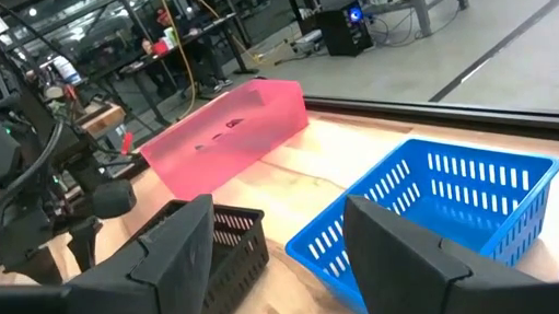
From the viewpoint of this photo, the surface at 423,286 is 6.9 cm away.
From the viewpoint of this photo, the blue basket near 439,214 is 30.6 cm away.
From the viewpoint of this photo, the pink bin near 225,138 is 49.6 cm away.
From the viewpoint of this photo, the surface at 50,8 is 384.5 cm away.
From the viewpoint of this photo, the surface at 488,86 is 210.1 cm away.
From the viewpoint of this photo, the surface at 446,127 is 41.2 cm away.
